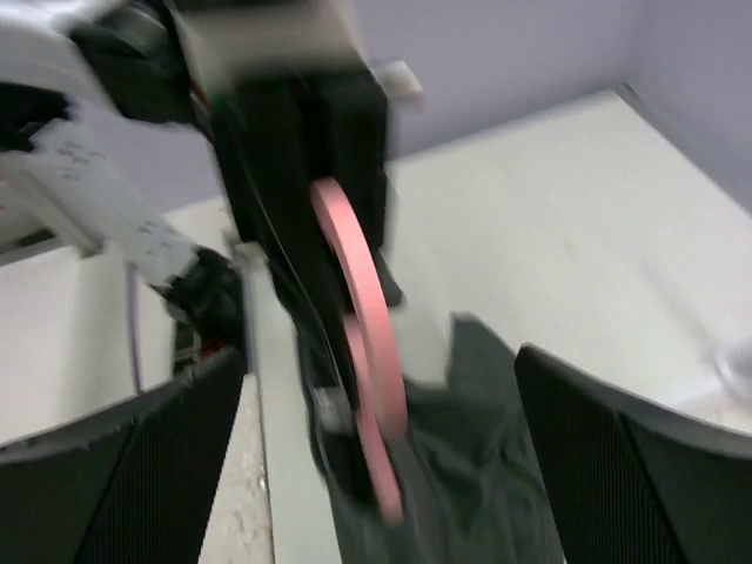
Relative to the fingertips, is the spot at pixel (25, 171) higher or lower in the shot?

higher

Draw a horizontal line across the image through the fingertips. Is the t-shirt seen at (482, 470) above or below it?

below

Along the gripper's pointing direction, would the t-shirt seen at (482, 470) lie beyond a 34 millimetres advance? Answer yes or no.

yes

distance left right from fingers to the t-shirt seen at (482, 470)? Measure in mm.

99 millimetres to the right

